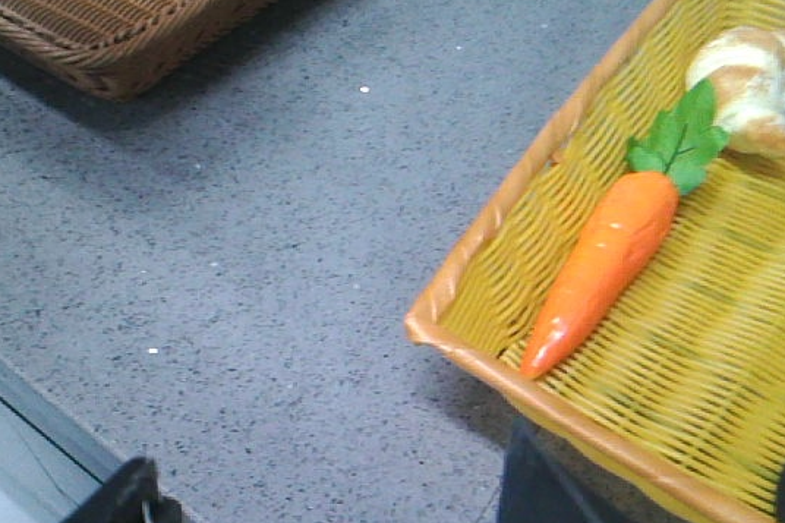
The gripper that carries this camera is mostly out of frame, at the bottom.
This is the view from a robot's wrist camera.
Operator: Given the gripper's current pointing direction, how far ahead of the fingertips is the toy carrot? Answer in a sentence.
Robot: Along where the gripper points, the separation between its tips and the toy carrot is 26.2 cm.
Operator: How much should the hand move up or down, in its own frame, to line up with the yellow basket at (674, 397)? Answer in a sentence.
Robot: For the arm to point straight at the yellow basket at (674, 397), its up/down shift in the gripper's own frame is 9.3 cm down.
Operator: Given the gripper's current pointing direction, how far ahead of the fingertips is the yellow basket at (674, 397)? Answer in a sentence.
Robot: Along where the gripper points, the separation between its tips and the yellow basket at (674, 397) is 21.7 cm.
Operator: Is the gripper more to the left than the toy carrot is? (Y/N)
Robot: Y
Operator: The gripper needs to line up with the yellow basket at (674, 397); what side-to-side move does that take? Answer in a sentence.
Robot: Seen from the wrist camera, the yellow basket at (674, 397) is offset from the fingertips by 16.6 cm to the right.
